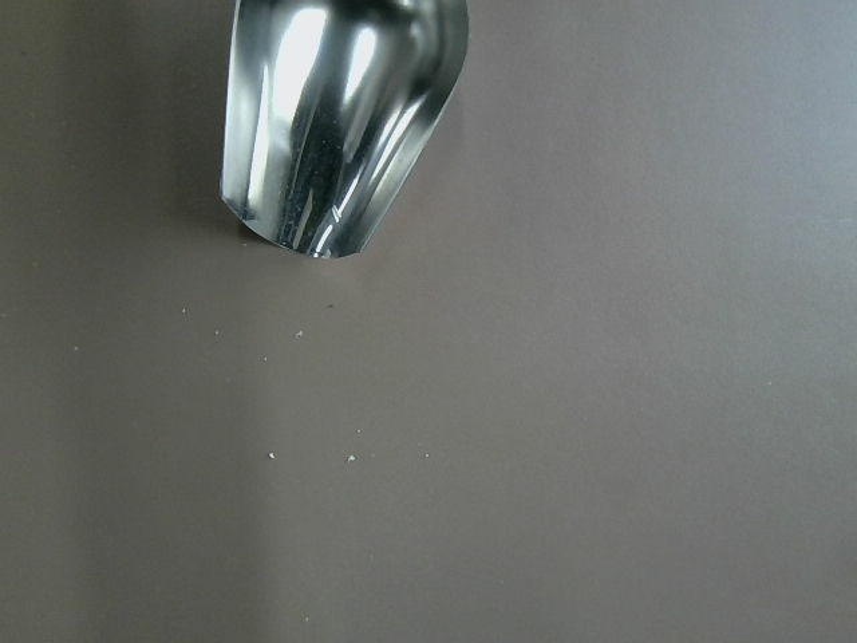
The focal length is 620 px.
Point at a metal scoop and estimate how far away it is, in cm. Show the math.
Location: (335, 119)
Edge pixels: (225, 117), (433, 132)
Span in pixels = sqrt((433 - 225)^2 + (132 - 117)^2) = 209 px
Actual span: about 8.9 cm
Distance = focal length * actual span / span in pixels = 620 * 8.9 / 209 = 26.4 cm
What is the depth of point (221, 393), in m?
0.304
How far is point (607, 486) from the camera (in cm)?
32.3
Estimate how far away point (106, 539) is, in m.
0.306
